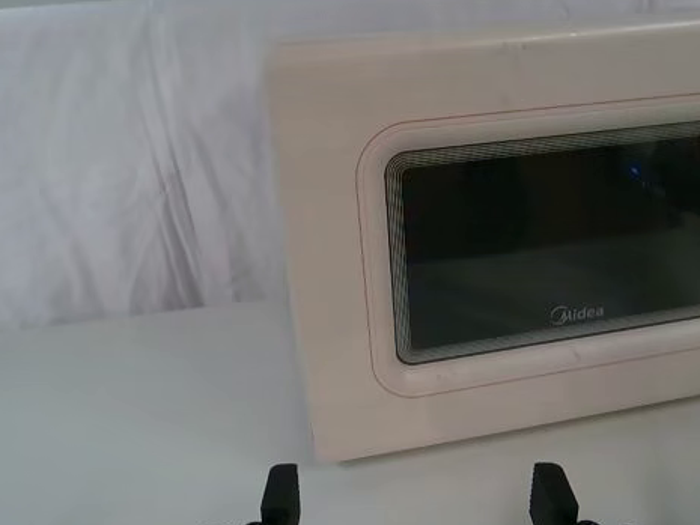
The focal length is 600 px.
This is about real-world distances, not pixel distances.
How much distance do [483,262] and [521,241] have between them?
2.4 cm

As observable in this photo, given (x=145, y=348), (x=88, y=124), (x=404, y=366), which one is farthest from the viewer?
(x=88, y=124)

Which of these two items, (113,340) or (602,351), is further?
(113,340)

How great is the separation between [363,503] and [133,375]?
0.847ft

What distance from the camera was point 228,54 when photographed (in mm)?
605

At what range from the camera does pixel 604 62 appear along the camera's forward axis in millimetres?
294

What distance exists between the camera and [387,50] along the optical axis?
27.7 centimetres

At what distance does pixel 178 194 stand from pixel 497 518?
1.543 feet

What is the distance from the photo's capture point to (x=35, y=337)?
1.969 ft

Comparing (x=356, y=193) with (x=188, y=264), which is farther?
(x=188, y=264)

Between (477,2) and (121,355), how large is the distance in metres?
0.495

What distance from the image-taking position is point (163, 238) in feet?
2.178

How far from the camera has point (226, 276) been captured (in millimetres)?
687

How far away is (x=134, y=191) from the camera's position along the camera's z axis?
643 mm

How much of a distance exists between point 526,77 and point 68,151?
49.7cm

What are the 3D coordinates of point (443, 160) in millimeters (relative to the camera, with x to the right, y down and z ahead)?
(47, -52, 302)

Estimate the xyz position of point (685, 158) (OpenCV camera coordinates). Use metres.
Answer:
(0.189, -0.059, 0.327)

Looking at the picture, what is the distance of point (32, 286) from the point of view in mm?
667

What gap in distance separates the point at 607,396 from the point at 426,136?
21.4 centimetres

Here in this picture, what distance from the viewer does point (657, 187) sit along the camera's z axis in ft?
1.087

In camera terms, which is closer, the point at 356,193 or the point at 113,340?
the point at 356,193

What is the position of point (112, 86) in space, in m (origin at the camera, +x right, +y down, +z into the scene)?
(-0.234, -0.174, 0.604)

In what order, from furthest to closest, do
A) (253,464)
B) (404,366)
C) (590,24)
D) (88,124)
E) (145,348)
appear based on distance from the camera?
(88,124)
(145,348)
(253,464)
(404,366)
(590,24)
